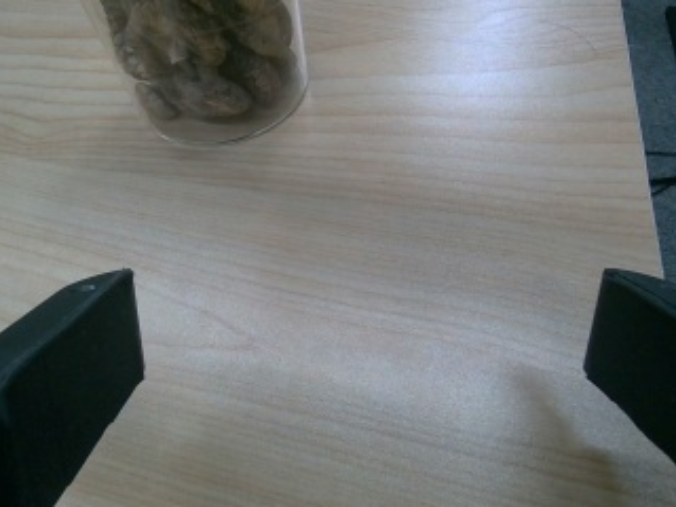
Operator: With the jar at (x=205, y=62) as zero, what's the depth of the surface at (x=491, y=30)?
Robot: 5.1 centimeters.
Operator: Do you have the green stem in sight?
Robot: No.
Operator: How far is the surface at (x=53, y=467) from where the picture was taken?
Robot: 6.2 centimeters.
